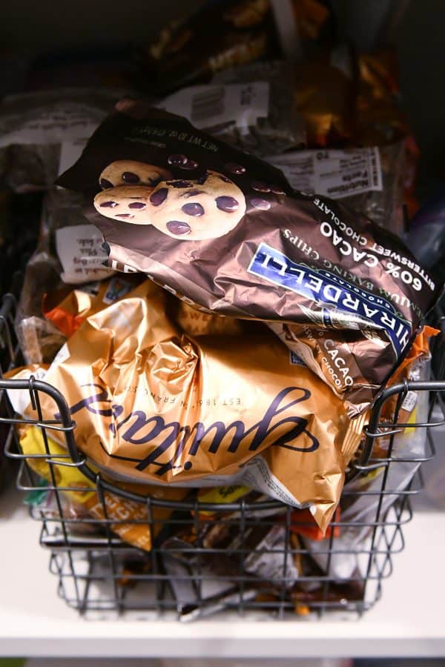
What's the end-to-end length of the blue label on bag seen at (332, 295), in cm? Approx. 10.5 centimeters.
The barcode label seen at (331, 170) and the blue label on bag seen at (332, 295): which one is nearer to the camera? The blue label on bag.
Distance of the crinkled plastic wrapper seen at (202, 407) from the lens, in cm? Approx. 60.3 centimeters.
